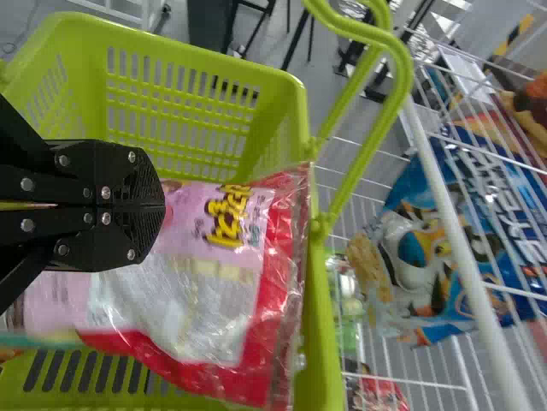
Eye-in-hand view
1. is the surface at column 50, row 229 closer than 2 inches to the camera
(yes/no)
no
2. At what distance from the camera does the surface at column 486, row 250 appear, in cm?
37.4
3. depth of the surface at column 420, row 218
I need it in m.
0.458
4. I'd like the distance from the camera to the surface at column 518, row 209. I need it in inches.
15.1
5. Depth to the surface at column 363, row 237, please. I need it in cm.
52.8
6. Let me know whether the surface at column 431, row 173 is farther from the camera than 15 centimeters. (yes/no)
yes
